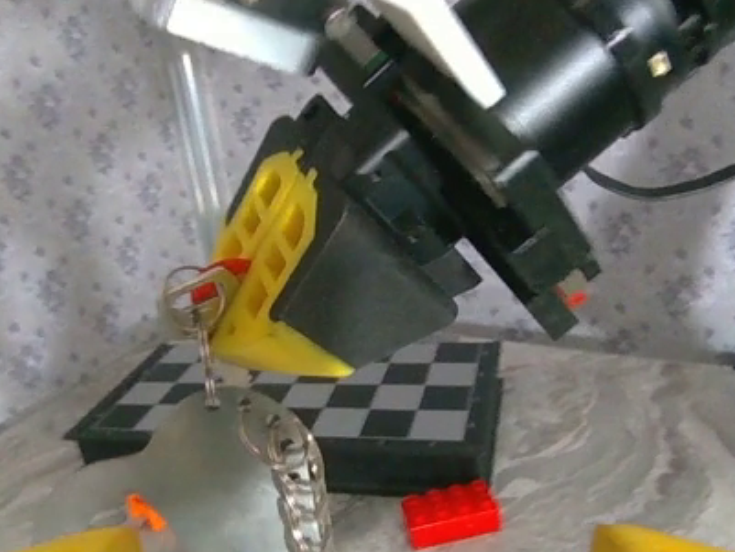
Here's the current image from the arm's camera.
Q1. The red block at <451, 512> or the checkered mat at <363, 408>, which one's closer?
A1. the red block

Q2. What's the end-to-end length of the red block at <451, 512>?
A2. 6.5 centimetres

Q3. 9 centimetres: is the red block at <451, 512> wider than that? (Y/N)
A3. N

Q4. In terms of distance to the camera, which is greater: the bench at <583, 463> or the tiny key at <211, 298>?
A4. the bench

